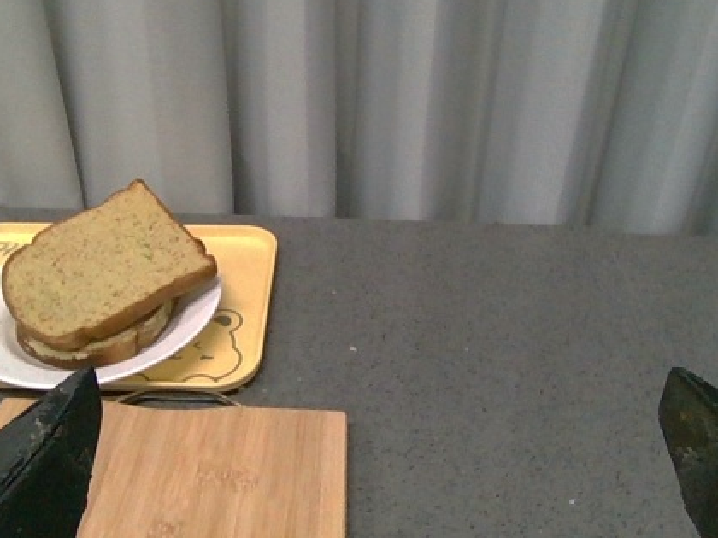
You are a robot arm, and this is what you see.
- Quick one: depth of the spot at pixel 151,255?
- 49.8 cm.
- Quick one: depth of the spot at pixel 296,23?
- 62.1 cm.
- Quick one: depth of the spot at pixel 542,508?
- 43.3 cm.
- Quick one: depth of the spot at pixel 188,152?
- 67.7 cm.
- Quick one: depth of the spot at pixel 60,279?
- 48.7 cm.
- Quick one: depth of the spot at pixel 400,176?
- 72.7 cm.
